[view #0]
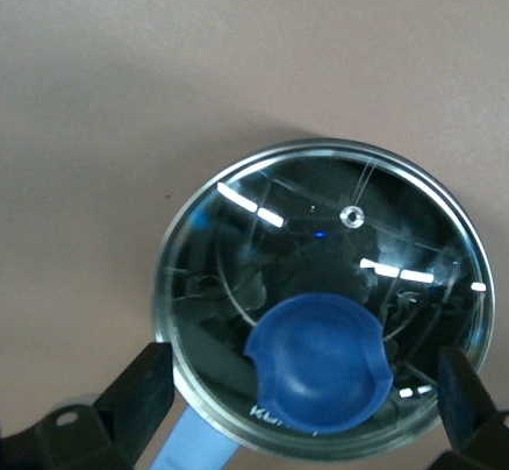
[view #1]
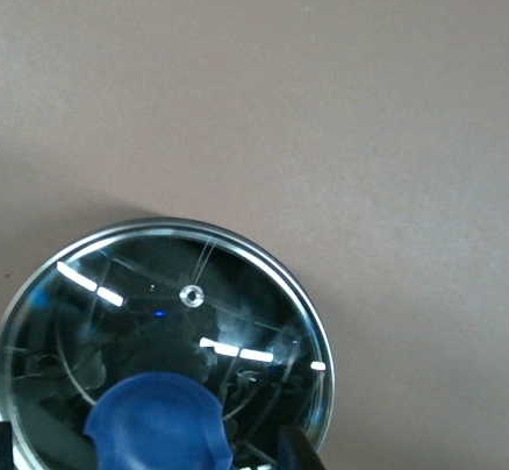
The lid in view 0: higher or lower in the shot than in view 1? higher
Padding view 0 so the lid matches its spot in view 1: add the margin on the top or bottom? top
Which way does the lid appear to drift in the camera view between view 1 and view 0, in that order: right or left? right
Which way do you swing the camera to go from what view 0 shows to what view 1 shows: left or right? right
